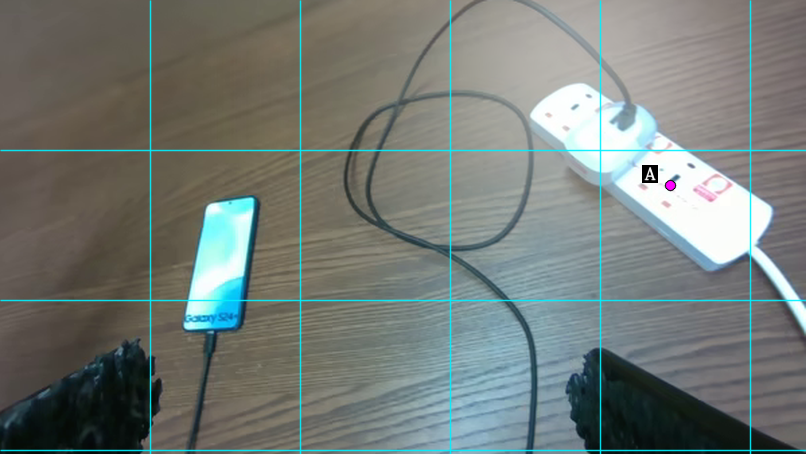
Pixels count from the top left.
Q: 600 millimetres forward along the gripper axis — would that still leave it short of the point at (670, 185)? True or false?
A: false
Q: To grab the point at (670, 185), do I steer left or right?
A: To reach the point at (670, 185), the hand has to go right.
